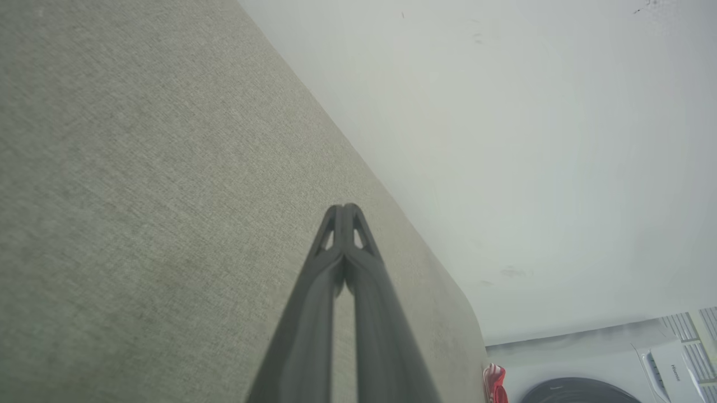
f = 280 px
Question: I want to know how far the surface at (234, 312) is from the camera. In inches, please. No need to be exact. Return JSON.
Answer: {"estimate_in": 7}

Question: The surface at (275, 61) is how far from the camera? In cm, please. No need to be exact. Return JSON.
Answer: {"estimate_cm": 35}

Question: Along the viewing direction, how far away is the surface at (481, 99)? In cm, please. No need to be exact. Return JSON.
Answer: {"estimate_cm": 56}

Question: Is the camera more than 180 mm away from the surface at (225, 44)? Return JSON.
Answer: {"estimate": true}

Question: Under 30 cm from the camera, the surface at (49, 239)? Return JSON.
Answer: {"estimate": true}

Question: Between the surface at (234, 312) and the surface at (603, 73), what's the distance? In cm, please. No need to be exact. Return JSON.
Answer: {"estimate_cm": 71}

